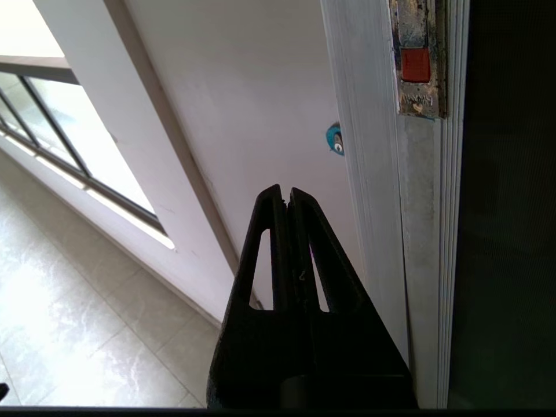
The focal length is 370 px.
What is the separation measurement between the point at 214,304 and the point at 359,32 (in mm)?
1466

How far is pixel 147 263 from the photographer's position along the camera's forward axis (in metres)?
2.07

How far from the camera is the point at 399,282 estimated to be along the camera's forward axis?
30.1 cm

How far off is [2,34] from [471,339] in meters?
2.28

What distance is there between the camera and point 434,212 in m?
0.23

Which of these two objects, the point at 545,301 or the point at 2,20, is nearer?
the point at 545,301

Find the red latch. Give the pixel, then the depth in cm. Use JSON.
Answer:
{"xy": [414, 64], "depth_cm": 17.9}

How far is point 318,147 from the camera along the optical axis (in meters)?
0.61

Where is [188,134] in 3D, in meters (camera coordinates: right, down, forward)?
(-0.211, -0.176, 0.875)

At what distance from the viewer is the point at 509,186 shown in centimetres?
19.9

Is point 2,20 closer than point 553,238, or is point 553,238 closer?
point 553,238

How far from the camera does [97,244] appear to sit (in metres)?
2.54

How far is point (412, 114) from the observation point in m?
0.20

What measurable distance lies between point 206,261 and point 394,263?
103.7 centimetres

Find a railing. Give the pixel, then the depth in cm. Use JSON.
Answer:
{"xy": [56, 116], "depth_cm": 183.1}

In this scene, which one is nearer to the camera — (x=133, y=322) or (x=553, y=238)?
(x=553, y=238)

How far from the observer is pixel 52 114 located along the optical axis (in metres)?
1.85

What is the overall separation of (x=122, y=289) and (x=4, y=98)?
1605 mm

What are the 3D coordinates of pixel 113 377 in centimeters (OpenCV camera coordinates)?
(-79.3, 81.8, 175.8)
